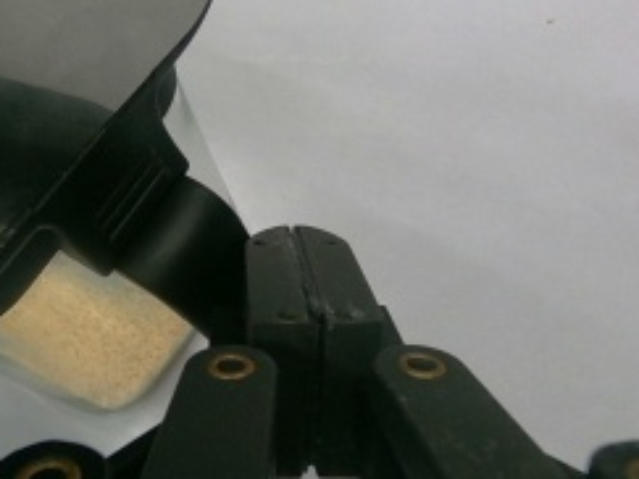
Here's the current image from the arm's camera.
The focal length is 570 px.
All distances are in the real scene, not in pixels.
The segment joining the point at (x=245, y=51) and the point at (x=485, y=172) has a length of 4 inches.
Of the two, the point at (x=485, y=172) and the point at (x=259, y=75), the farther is the point at (x=259, y=75).
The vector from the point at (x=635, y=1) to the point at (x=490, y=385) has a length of 5 inches.
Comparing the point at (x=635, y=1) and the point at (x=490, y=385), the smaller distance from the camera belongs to the point at (x=490, y=385).
